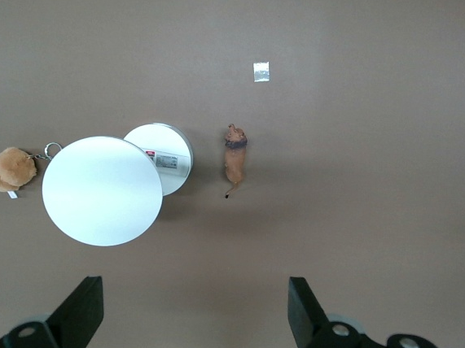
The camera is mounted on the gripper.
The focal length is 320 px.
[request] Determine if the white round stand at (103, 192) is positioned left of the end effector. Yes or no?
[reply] yes
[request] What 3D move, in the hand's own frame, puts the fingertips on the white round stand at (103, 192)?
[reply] left: 4.1 inches, up: 0.8 inches, forward: 6.1 inches
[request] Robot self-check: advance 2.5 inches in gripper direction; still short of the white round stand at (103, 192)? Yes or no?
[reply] yes
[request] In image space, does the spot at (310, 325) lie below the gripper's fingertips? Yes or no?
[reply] yes
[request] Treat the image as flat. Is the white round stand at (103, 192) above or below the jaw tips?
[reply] above
